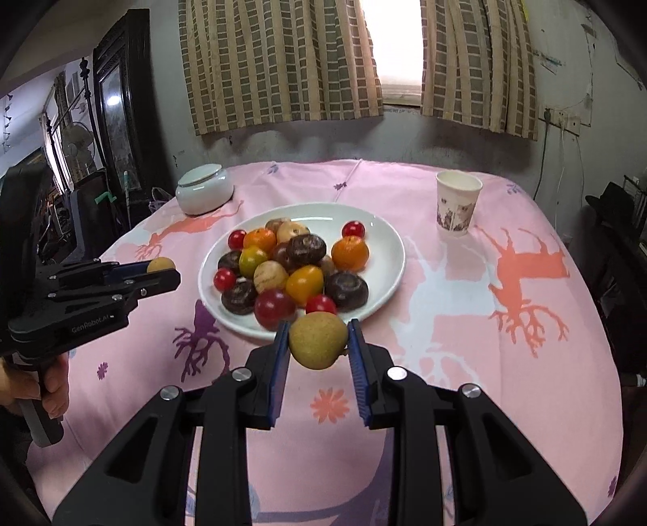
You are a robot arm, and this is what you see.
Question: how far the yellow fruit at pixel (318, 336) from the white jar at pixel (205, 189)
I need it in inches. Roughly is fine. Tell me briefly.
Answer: Roughly 19 inches in a straight line.

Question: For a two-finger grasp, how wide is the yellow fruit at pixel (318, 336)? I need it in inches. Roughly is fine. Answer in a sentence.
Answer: It's about 1 inch across.

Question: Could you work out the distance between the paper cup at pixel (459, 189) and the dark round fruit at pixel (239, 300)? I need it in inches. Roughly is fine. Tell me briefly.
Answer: Roughly 12 inches.

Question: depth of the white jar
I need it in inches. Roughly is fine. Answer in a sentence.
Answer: I'd estimate 18 inches.

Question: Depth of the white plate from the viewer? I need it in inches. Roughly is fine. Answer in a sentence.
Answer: It's roughly 11 inches from the lens.

